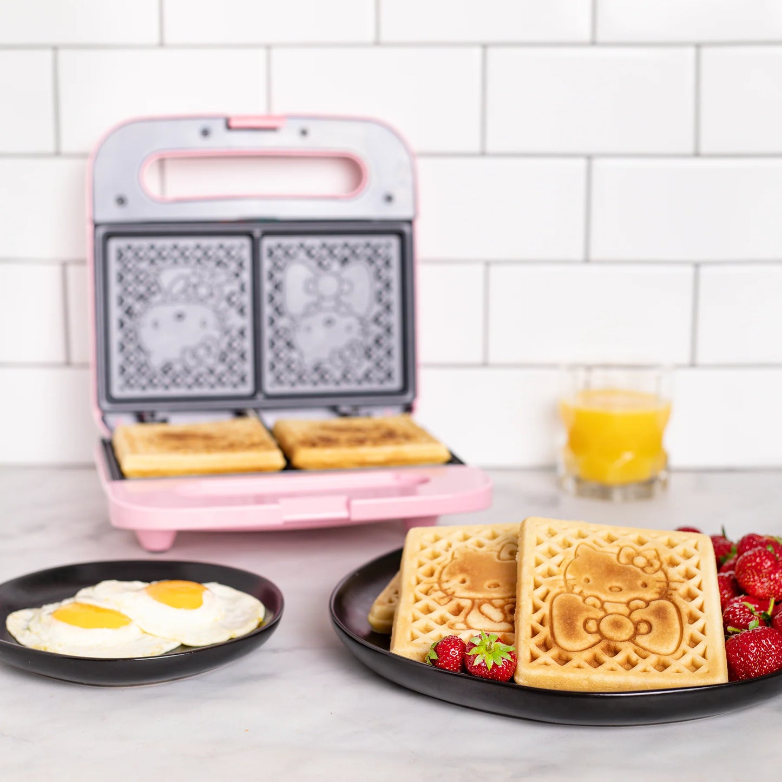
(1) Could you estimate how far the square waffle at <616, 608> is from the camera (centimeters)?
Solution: ~74.3 centimeters.
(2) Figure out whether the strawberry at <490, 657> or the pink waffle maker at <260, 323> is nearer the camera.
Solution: The strawberry.
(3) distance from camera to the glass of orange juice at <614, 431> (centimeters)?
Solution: ~108.0 centimeters.
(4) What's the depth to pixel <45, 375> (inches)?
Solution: ~46.1 inches.
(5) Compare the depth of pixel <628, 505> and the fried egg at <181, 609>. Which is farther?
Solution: Pixel <628, 505>.
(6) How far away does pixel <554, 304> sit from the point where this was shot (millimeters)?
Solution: ~1176 millimeters.
